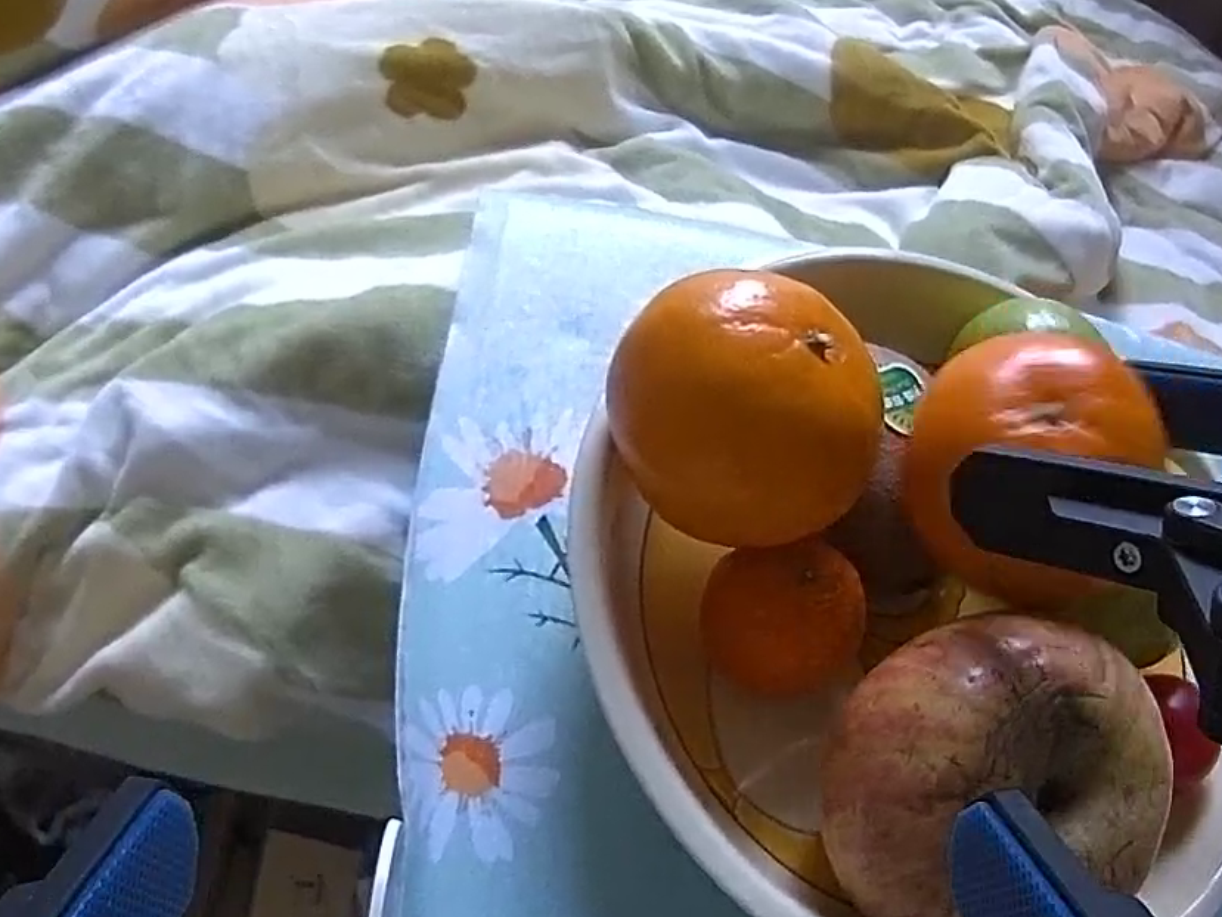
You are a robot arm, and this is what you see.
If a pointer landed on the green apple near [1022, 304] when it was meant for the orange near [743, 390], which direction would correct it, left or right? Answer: left
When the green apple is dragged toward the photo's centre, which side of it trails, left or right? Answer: right
